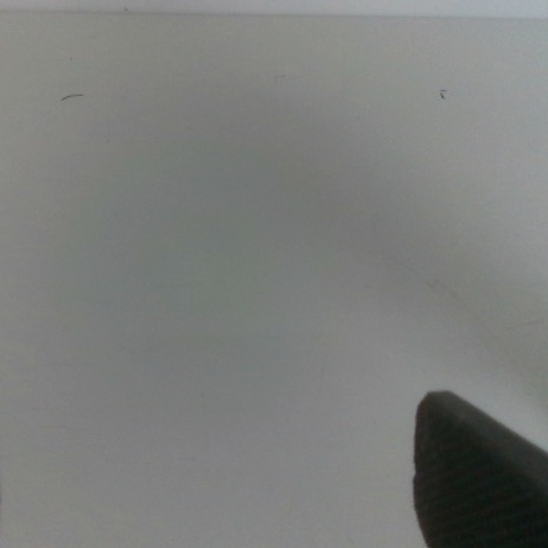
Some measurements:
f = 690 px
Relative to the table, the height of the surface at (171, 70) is 0 millimeters.
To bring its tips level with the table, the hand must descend 115 millimeters.
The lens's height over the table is 216 millimeters.
